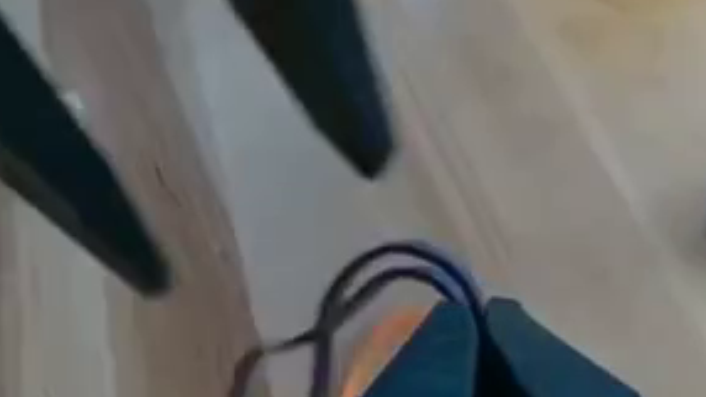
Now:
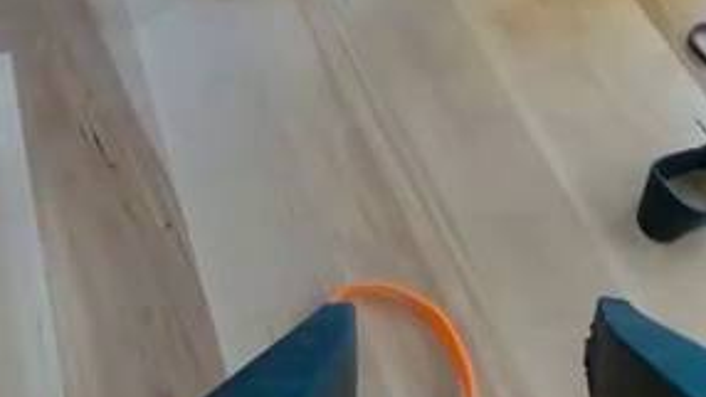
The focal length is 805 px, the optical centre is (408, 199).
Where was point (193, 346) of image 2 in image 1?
[242, 374]
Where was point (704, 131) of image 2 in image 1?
out of view
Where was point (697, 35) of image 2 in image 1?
out of view
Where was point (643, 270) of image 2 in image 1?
out of view
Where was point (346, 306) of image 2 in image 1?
on the gripper
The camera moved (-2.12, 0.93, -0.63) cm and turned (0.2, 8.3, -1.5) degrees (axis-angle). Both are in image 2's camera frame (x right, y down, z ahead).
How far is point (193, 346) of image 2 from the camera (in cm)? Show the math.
Same point in image 1: (242, 374)
Lens distortion: small
Without the rotation = (242, 374) rotated by (-0.2, -8.3, 1.5) degrees = (111, 378)
Parallax in x = 111 - 193 = -82 px
Pixels from centre = 111 - 408 = -297 px
Depth = (focal length * move right - pixels from centre * move ahead) / parallax = (805 * (-2.12) - (-297) * (-0.63)) / (-82) = (-1706.6 - 187.11) / (-82) = -1893.71 / (-82) = 23.1 cm
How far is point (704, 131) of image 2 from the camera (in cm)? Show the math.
Same point in image 1: out of view, so can't triangulate
Depth by eye ~ 32.9 cm
